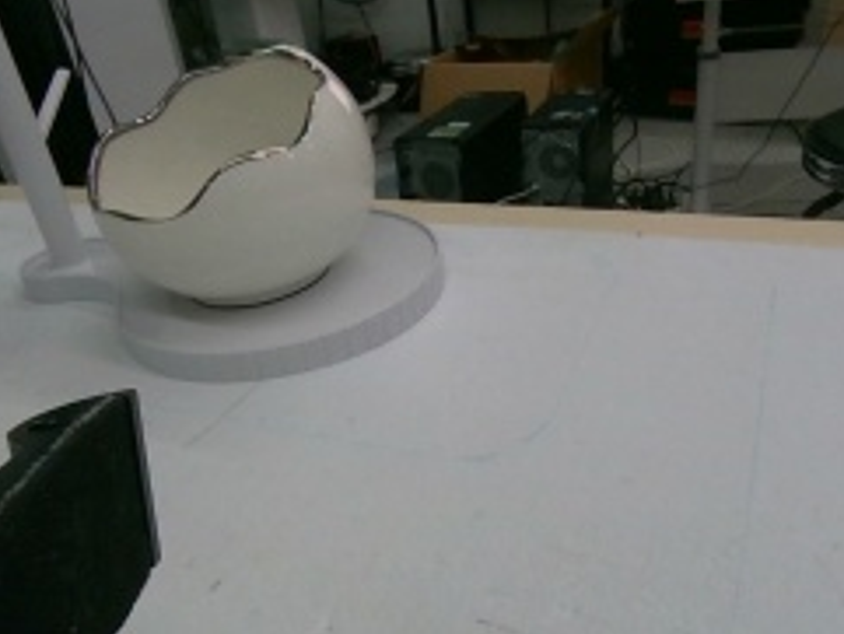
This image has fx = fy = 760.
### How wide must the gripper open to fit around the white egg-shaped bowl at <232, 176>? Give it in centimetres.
about 12.3 cm

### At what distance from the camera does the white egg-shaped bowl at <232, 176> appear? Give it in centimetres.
about 30.4 cm

